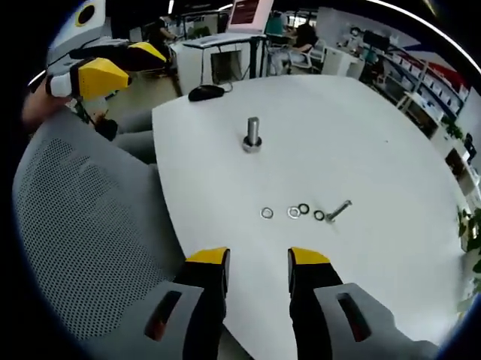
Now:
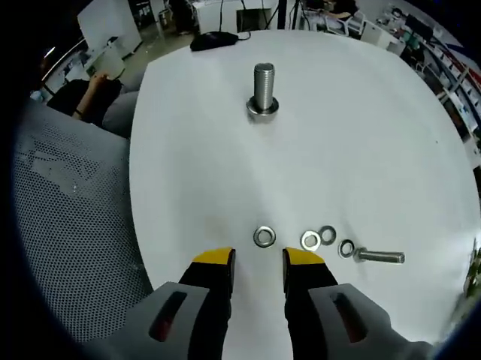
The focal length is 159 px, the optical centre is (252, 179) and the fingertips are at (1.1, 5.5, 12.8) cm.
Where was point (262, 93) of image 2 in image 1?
[252, 134]
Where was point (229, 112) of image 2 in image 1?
[230, 147]
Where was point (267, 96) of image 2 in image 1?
[255, 136]
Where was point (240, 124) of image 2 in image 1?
[238, 155]
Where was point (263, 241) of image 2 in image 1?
[266, 215]
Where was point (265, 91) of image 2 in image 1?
[254, 133]
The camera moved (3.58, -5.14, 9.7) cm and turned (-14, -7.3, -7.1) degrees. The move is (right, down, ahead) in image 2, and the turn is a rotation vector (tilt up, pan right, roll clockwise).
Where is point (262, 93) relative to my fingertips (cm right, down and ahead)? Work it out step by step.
Match in image 1: (252, 134)
Lens distortion: large, but it has little effect on this depth
With the camera's turn undone = (252, 134) rotated by (14, 7.3, 7.1) degrees = (282, 89)
Shift in x = 282 - 262 = 20 px
Pixels from centre = 282 - 252 = 30 px
Depth = (focal length * move right - pixels from centre * move ahead) / shift = (159 * 3.58 - 30 * 9.7) / 20 = (569.22 - 291) / 20 = 278.22 / 20 = 13.9 cm
Right of the camera: about 1.0 cm
Down from the camera: about -8.4 cm
Offset = (right, down, depth) - fingertips = (1.0, -8.4, 13.9) - (1.1, 5.5, 12.8) = (-0.1, -13.9, 1.1) cm
Between the fingers? no
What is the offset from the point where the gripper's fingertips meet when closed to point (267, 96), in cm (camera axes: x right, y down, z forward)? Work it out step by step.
Match in image 1: (255, 136)
Lens distortion: small
With the camera's turn undone = (255, 136) rotated by (14, 7.3, 7.1) degrees = (285, 92)
Shift in x = 285 - 267 = 18 px
Pixels from centre = 285 - 252 = 33 px
Depth = (focal length * move right - pixels from centre * move ahead) / shift = (159 * 3.58 - 33 * 9.7) / 18 = (569.22 - 320.1) / 18 = 249.12 / 18 = 13.8 cm
Right of the camera: about 1.4 cm
Down from the camera: about -8.0 cm
Offset = (right, down, depth) - fingertips = (1.4, -8.0, 13.8) - (1.1, 5.5, 12.8) = (0.3, -13.5, 1.0) cm
Between the fingers? no
